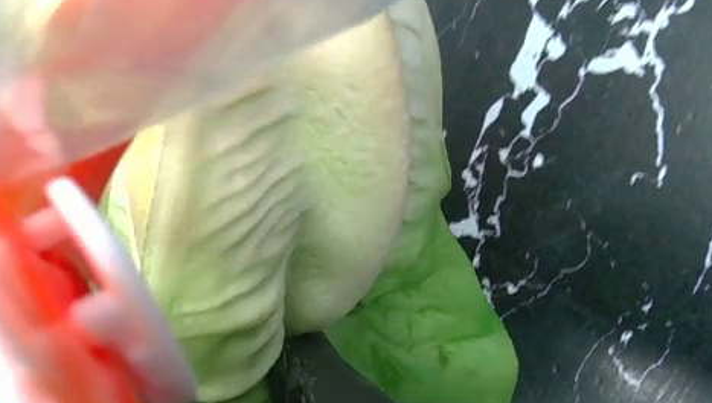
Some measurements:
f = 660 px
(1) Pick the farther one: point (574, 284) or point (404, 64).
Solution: point (574, 284)
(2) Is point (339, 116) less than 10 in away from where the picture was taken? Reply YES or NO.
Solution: YES
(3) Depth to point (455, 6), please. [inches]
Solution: 11.4
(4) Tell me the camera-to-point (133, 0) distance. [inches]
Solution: 3.6
